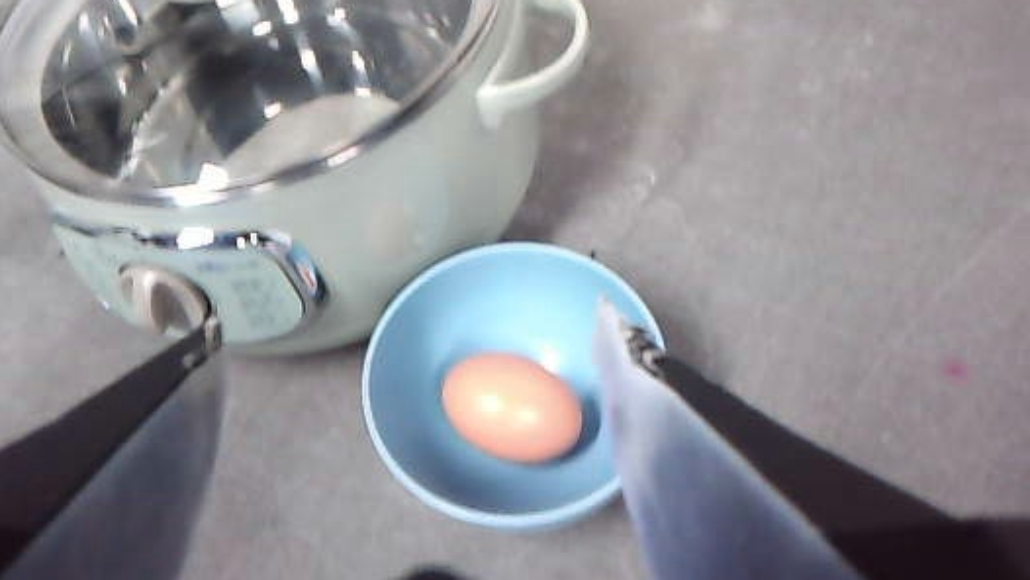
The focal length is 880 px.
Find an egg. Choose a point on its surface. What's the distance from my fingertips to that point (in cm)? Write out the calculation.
Where the fingertips would meet: at (418, 343), depth: about 13.4 cm
Egg: at (512, 408), depth: about 35.7 cm
Forward = object depth - fingertip depth = 35.7 - 13.4 = 22.3 cm
Right of the fingertips: about 3.8 cm
Down from the fingertips: about 6.9 cm
Distance = sqrt(forward^2 + right^2 + down^2) = sqrt(22.3^2 + 3.8^2 + 6.9^2) = 23.7 cm
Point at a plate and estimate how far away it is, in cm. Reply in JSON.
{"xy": [423, 459], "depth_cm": 35.6}
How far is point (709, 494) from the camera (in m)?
0.097
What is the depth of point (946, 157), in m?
0.438
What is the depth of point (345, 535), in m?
0.369
